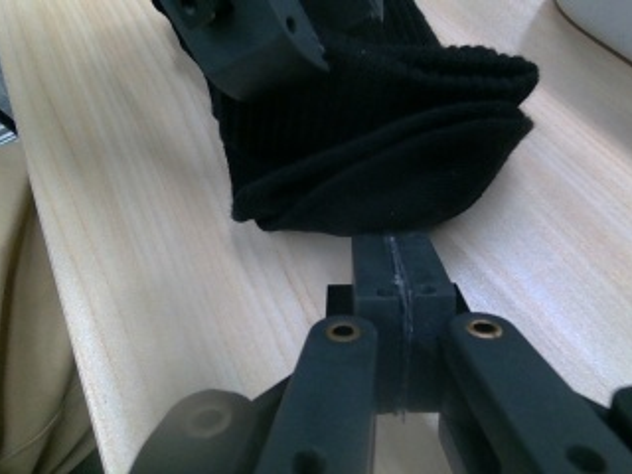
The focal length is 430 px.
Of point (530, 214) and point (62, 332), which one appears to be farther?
point (62, 332)

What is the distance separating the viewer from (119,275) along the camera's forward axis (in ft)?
0.425

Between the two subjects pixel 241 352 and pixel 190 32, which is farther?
pixel 241 352

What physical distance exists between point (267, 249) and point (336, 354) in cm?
6.8

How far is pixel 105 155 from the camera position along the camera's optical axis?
0.155 meters

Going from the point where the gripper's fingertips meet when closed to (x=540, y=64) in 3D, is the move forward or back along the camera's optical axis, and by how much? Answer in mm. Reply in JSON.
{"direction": "forward", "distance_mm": 30}

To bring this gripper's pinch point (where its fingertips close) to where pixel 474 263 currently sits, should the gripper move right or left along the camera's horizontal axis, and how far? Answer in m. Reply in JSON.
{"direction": "right", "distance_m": 0.025}

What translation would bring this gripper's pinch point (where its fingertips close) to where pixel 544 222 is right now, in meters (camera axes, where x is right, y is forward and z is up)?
(0.046, 0.003, 0.011)

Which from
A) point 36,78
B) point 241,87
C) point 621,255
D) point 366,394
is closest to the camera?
point 366,394

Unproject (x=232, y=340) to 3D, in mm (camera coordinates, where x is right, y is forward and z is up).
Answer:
(-22, 114, -27)

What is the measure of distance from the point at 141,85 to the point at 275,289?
4.13 inches

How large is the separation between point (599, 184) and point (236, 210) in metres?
0.102

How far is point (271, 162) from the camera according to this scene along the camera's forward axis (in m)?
0.108

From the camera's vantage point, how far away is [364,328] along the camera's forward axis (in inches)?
2.54

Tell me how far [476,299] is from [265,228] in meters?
0.059

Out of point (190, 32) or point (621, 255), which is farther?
point (621, 255)

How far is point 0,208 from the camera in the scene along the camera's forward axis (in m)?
0.234

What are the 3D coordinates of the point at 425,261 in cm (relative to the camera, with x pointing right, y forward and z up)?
(2.0, 7.9, -0.5)

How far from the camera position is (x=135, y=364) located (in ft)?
0.377

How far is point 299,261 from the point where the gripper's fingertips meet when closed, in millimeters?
24

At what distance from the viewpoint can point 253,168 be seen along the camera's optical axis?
0.109 meters

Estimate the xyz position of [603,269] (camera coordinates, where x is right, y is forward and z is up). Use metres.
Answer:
(0.074, 0.105, -0.008)

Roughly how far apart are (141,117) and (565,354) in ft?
0.511

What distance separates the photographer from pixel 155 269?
128 mm

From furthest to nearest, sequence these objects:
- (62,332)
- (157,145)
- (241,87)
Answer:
(62,332) → (157,145) → (241,87)

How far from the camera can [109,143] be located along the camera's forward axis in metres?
0.157

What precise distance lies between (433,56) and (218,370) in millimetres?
89
